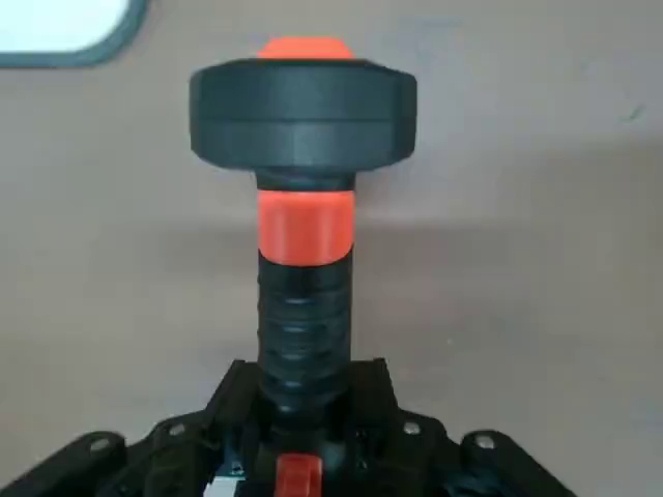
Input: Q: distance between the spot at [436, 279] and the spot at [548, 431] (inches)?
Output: 4.7 in
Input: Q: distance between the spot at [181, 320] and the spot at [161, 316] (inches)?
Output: 0.5 in
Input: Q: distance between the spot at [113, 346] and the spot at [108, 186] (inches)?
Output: 3.7 in
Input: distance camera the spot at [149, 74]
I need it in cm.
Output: 21.2 cm
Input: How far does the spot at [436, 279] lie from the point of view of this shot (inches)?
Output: 8.9 in
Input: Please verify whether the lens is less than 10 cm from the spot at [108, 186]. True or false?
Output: false
